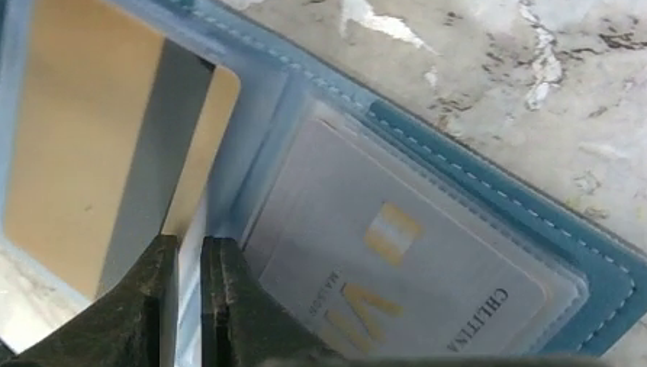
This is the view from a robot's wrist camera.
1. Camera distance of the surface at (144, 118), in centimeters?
13.9
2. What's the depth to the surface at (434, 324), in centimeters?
12.7
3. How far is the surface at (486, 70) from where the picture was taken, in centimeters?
11.5
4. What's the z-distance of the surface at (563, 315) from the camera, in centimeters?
11.8
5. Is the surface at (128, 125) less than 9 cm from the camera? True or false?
false
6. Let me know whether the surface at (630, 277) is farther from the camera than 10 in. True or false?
false
